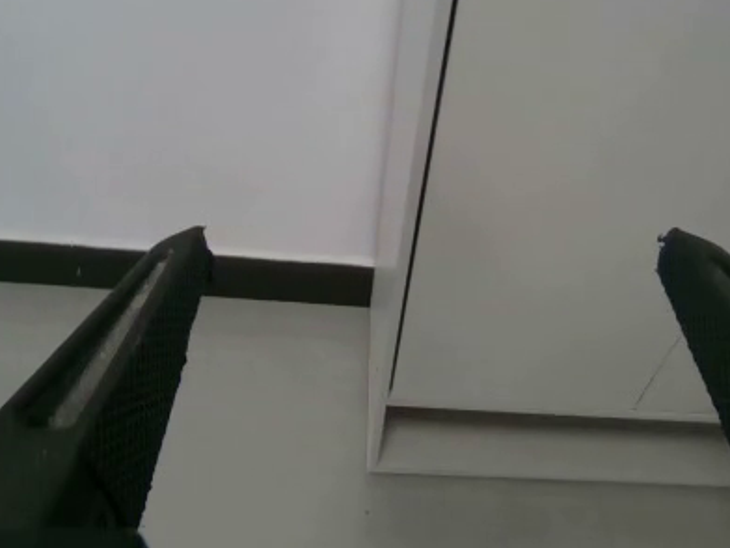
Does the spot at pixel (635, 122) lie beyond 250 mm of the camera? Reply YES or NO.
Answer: YES.
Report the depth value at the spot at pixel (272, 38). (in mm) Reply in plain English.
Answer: I'd say 553 mm.
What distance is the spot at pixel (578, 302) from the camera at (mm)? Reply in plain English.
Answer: Approximately 440 mm.
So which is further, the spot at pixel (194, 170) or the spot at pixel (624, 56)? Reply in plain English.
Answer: The spot at pixel (194, 170) sits farther back.
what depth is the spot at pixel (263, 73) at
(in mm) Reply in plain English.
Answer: Roughly 574 mm from the viewpoint.
